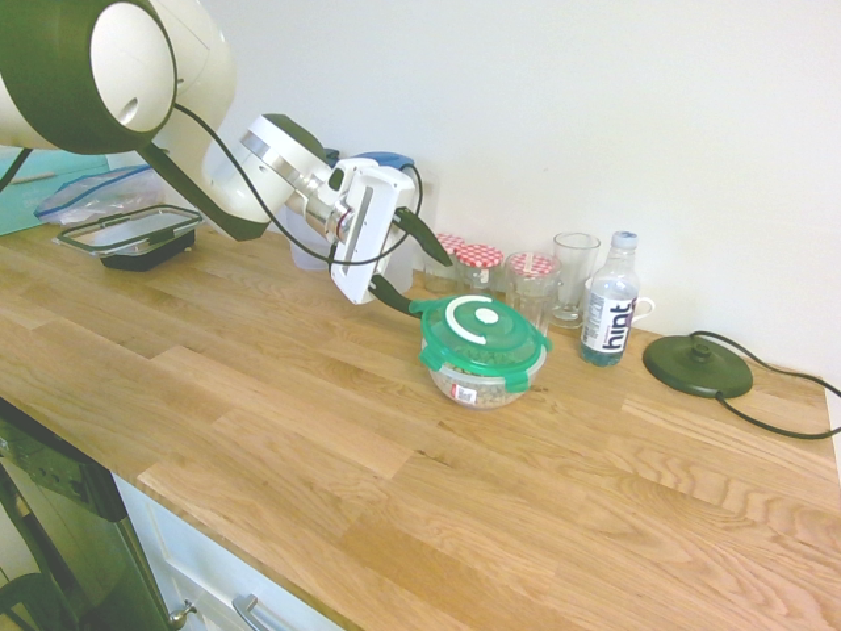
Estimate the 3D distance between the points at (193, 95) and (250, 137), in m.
0.20
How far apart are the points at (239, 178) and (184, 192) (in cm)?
10.1
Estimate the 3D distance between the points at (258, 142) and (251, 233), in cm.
11.6
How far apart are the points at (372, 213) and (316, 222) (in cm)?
9.2
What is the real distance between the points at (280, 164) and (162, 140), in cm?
18.5
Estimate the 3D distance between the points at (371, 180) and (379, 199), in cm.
2.6
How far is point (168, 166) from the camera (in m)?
0.52
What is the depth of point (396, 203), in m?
0.66
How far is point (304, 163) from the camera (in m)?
0.68
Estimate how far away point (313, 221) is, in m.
0.73
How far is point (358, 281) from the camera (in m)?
0.74
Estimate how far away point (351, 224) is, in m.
0.72
